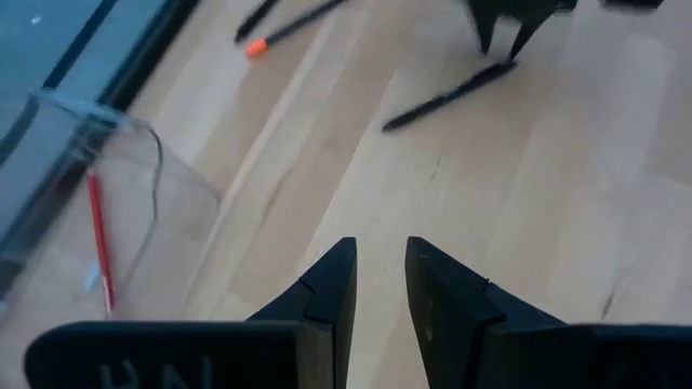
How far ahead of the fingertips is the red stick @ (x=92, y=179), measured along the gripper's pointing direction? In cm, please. 23.1 cm
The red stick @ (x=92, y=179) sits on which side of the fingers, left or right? Left
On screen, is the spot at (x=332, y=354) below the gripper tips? Yes
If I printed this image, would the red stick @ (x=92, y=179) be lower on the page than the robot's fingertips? No
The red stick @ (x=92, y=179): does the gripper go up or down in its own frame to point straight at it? Down
